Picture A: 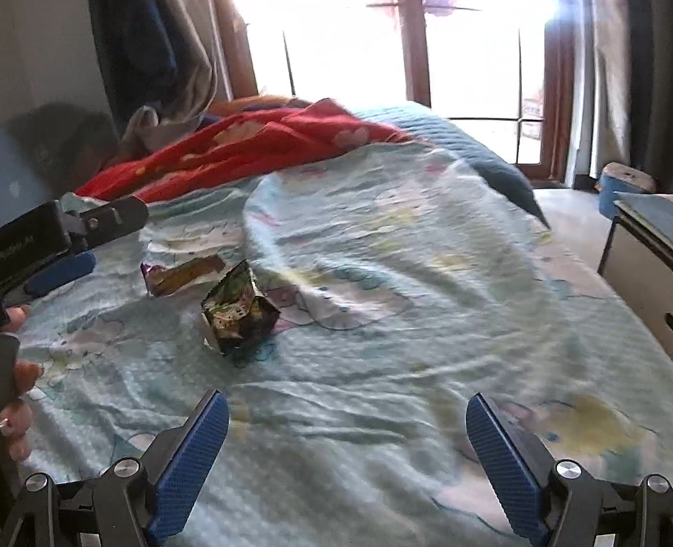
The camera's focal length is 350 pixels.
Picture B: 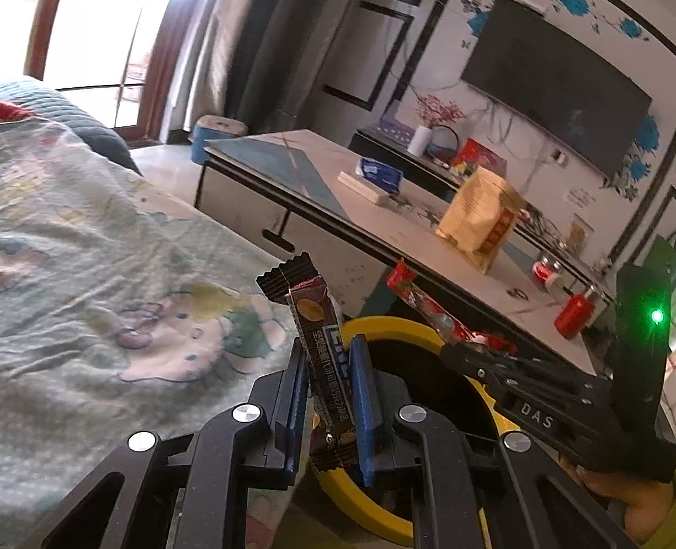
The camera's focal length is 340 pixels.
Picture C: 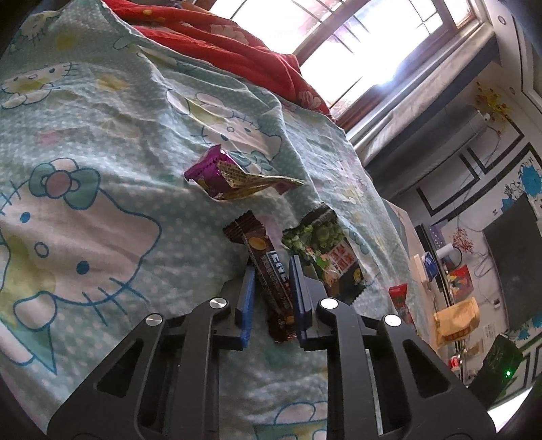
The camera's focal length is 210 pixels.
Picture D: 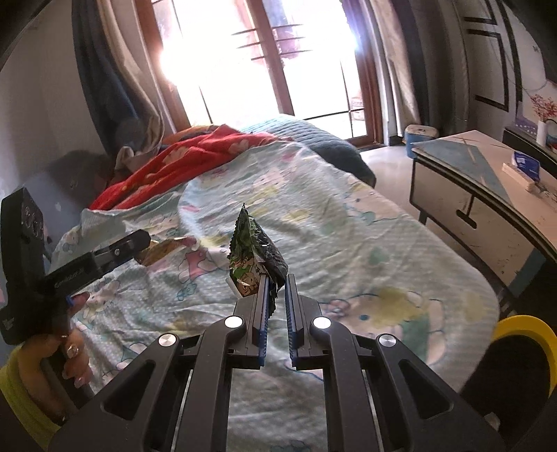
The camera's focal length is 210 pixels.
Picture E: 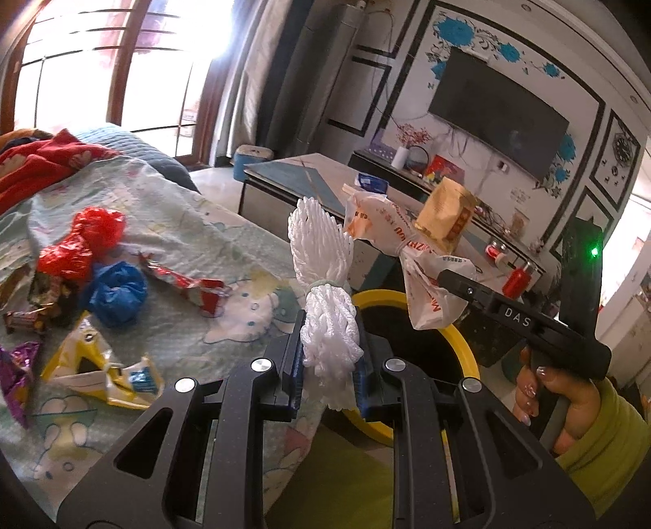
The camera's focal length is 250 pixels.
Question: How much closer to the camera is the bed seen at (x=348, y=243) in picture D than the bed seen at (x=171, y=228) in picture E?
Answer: 7.1 cm.

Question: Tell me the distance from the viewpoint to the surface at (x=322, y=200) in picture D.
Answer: 28.1 cm.

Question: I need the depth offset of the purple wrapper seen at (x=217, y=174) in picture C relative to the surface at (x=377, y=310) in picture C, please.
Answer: -6.6 cm.

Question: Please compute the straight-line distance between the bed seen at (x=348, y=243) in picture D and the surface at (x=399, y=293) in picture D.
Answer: 7.8 cm.

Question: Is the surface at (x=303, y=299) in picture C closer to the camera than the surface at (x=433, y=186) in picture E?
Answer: Yes.

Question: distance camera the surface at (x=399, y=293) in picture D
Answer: 15.4 cm.

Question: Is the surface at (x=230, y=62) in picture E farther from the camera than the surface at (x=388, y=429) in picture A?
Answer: Yes.

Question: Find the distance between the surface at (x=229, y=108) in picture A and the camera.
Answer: 125.8 cm.

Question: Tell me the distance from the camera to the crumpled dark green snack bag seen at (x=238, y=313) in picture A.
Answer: 23.2 cm.

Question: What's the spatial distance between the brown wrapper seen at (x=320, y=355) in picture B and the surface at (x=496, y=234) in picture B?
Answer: 86.5 cm.

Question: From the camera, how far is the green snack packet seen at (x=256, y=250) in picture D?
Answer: 12.9 cm.

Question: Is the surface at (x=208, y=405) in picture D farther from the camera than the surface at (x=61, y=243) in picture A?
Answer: No.

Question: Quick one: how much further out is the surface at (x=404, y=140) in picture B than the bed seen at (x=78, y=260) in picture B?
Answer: 189.5 cm.

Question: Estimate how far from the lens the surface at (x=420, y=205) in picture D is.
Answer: 76.7 cm.

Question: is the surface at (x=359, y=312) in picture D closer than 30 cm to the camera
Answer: Yes.

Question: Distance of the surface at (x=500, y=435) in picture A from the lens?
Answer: 8.3 cm.

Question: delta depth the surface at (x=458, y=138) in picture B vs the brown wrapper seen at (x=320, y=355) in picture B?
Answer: 195.1 cm.

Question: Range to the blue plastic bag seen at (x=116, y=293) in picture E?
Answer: 15.5 cm.

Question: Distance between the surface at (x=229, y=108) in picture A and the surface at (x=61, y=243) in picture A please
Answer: 136.1 cm.

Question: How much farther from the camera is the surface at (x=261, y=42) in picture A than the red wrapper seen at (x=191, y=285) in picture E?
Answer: 113.7 cm.

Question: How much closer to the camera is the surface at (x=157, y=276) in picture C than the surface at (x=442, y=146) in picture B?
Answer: 202.8 cm.

